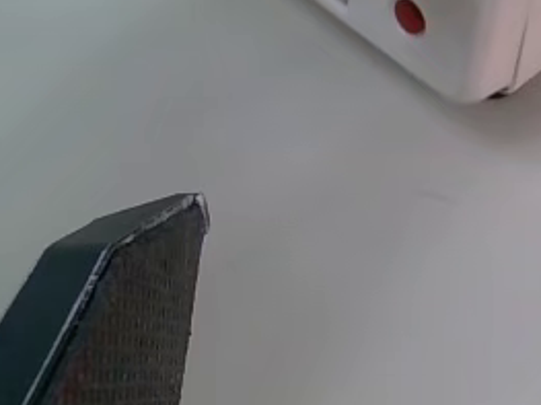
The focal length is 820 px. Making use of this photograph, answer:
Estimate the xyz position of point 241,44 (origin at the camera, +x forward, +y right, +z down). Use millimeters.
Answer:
(308, -10, -60)

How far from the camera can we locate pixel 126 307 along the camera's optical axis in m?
0.079

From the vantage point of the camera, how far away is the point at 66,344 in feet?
0.226

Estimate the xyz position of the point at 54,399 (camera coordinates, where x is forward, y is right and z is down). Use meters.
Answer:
(0.066, -0.016, 0.015)

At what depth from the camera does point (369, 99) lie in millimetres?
289

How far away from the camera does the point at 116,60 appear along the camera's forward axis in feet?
1.004

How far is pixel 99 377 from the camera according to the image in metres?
0.073

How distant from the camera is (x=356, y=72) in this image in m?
0.297

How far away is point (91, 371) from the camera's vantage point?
7.2 centimetres

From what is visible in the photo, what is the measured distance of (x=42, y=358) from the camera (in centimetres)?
6.8

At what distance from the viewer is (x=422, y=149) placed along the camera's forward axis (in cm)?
27.7
